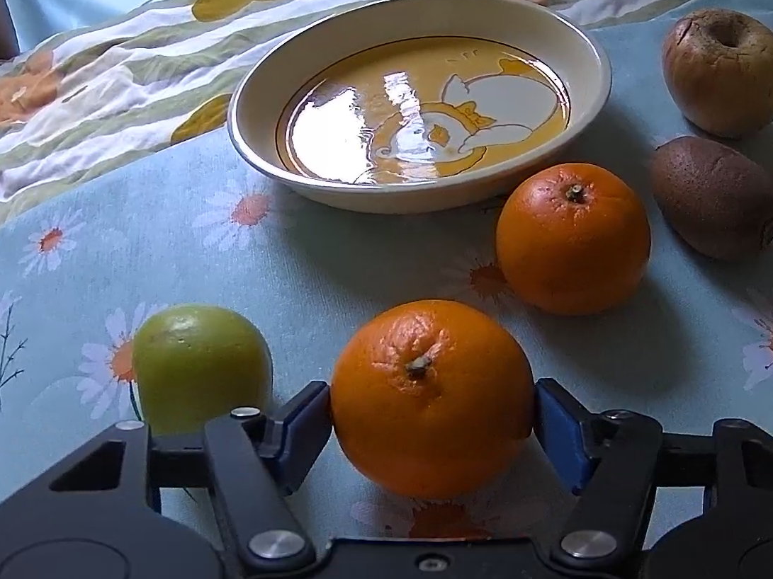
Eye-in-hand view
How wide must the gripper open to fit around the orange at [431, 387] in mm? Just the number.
54
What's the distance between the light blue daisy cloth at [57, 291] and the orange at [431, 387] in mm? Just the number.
235
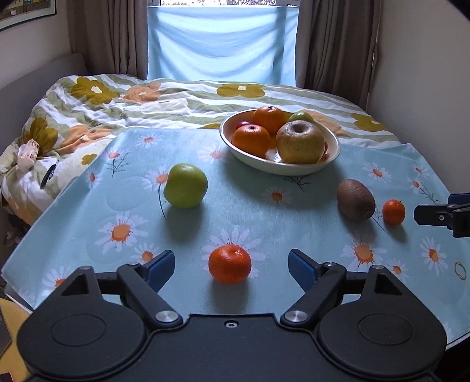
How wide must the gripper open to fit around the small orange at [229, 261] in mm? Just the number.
38
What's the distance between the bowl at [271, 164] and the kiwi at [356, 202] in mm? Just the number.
118
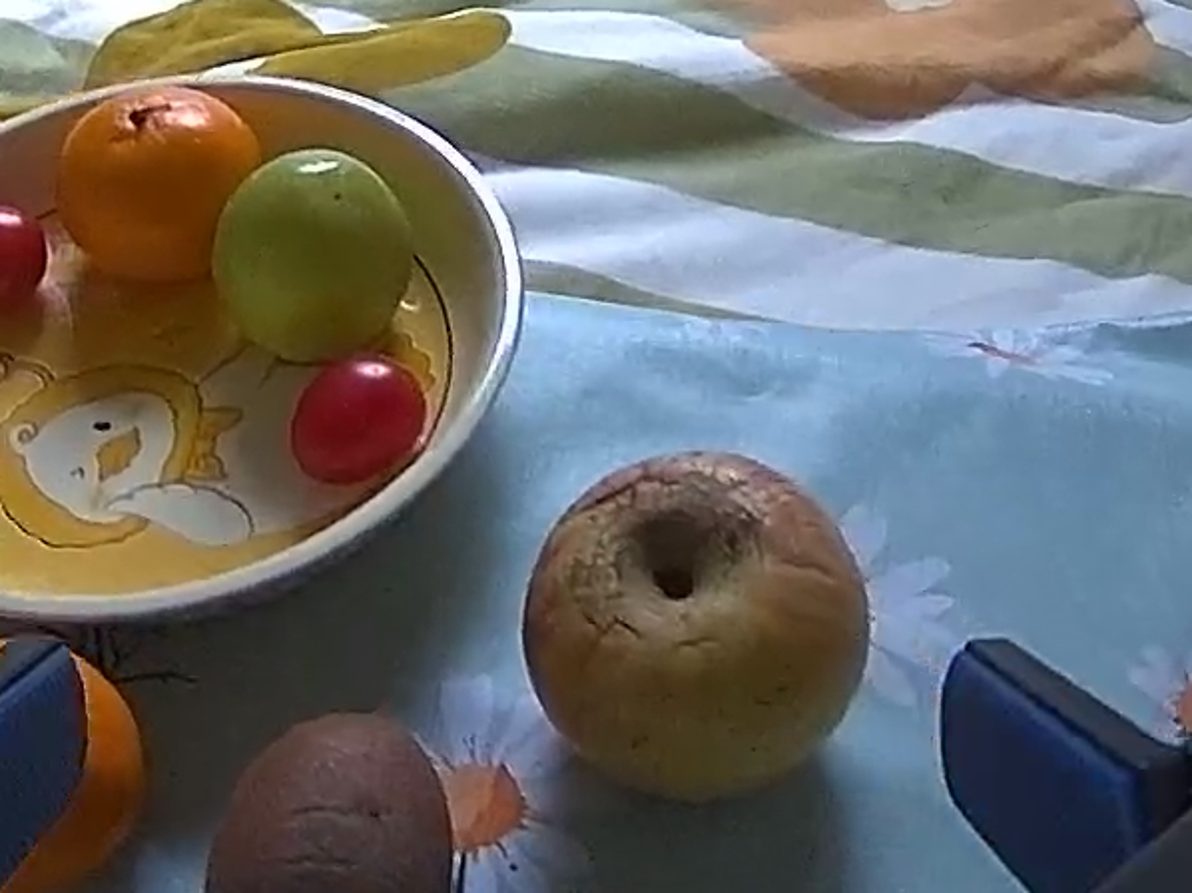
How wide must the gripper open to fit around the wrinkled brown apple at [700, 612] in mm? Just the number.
69
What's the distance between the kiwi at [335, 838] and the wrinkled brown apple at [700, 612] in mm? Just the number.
83
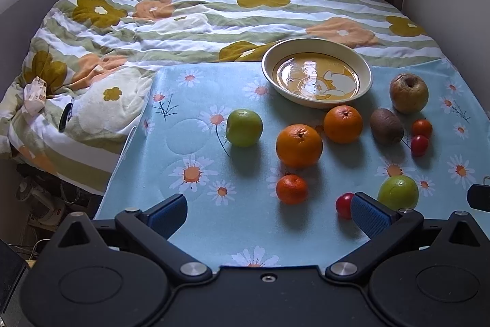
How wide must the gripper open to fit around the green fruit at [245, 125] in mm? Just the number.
50
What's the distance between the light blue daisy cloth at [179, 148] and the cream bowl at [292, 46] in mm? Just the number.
300
